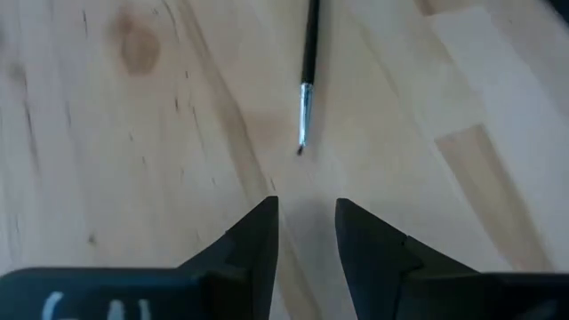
- Gripper pointing at the silver ferrule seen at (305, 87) with under 3 cm of offset from its axis?
- no
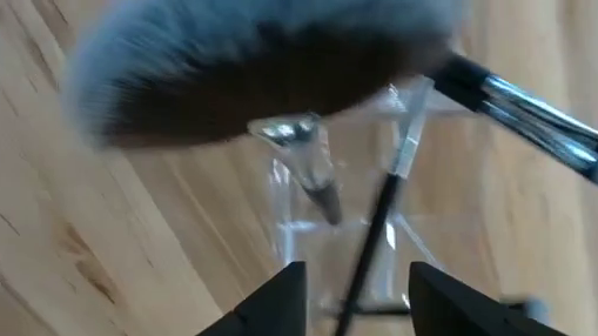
- Gripper pointing at the slim dark brush stem seen at (387, 196) with under 4 cm of offset from its axis?
- yes
